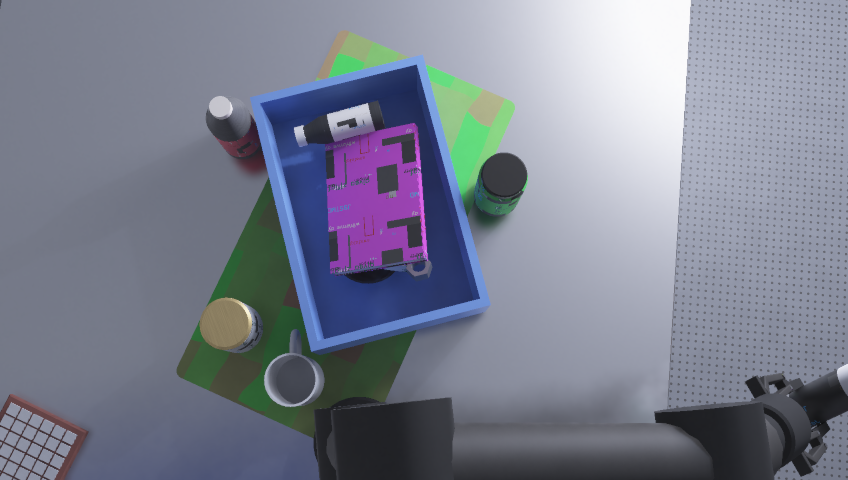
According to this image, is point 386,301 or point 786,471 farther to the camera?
point 786,471

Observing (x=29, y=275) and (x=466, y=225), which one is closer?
(x=466, y=225)

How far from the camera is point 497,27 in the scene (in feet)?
5.139

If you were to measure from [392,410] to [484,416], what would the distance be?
2.407ft

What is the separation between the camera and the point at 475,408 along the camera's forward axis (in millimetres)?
1472

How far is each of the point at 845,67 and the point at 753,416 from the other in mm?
1846

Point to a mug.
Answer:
(294, 376)

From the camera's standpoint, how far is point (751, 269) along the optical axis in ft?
7.780

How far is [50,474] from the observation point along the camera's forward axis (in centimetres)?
143.6

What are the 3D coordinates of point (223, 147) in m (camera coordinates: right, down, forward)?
(-0.306, -0.141, 1.489)

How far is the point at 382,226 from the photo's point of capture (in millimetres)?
1398

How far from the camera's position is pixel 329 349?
1.416 meters

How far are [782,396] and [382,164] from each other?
654 mm

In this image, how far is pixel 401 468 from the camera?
751 millimetres

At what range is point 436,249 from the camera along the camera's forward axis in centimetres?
150.5

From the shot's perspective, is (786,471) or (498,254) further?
(786,471)

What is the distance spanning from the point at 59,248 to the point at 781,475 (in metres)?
1.698

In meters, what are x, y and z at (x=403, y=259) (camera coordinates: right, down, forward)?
(-0.029, 0.027, 1.372)
